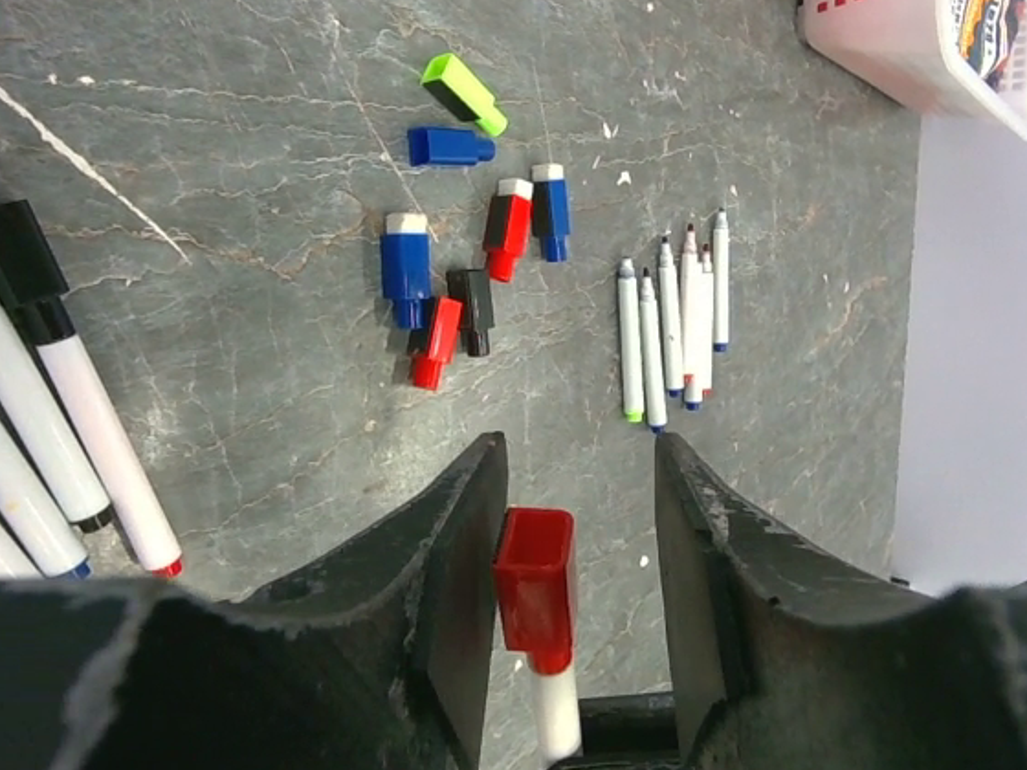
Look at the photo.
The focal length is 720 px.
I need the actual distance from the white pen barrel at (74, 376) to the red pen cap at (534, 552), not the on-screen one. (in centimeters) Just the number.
13.4
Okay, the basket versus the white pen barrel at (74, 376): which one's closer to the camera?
white pen barrel
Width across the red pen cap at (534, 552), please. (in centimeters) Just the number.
1.3
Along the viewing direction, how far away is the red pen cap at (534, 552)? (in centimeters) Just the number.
11.6
